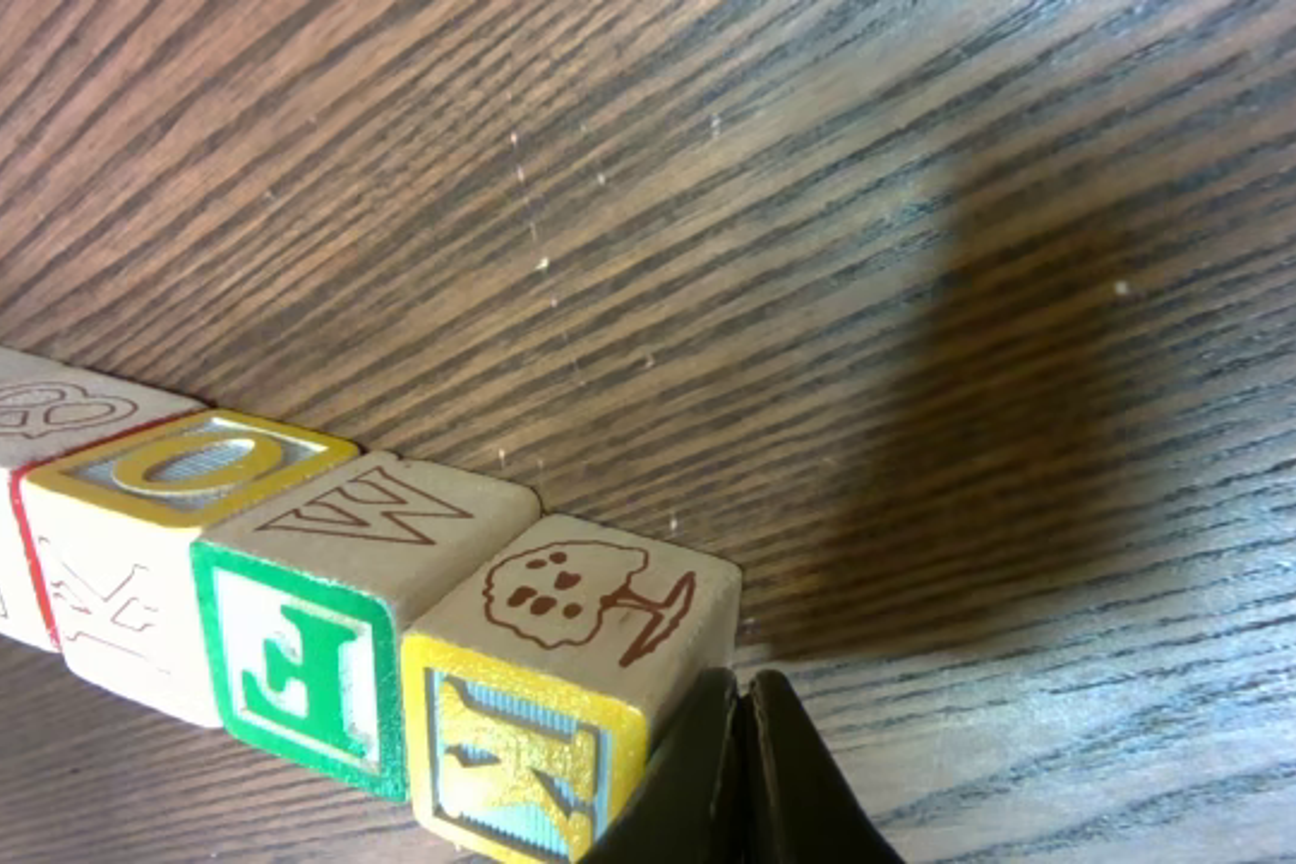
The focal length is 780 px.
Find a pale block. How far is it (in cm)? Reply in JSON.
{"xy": [344, 555], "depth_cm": 9.0}
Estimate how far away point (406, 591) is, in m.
0.086
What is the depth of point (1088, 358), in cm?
8.1
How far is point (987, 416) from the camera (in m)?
0.086
